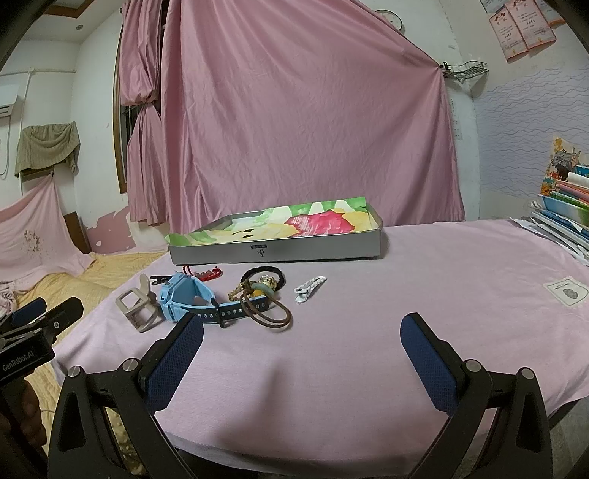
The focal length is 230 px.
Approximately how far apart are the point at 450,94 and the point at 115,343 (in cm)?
164.2

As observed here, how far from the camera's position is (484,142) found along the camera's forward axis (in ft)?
3.057

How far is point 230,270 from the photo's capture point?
1.049 feet

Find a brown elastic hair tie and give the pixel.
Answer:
[269, 314]

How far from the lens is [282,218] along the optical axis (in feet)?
1.769

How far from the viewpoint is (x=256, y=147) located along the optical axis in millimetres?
1094

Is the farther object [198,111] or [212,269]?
[198,111]

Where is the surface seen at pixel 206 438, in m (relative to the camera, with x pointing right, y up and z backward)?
(-0.053, -0.117, -0.093)

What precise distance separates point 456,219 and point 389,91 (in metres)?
0.780

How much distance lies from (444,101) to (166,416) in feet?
4.792

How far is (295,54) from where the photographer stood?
0.954 m

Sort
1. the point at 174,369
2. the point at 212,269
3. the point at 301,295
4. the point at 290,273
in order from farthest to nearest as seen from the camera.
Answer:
the point at 212,269
the point at 290,273
the point at 301,295
the point at 174,369

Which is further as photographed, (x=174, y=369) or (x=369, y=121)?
(x=369, y=121)

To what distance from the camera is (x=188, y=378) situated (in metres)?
0.141

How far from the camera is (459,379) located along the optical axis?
52 mm

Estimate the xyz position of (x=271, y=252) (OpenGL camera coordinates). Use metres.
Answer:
(-0.032, -0.018, -0.316)

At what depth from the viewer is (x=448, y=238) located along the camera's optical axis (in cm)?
32.3

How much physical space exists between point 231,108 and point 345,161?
653 mm

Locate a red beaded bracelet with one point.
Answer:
(209,274)

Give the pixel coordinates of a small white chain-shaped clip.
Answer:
(309, 288)
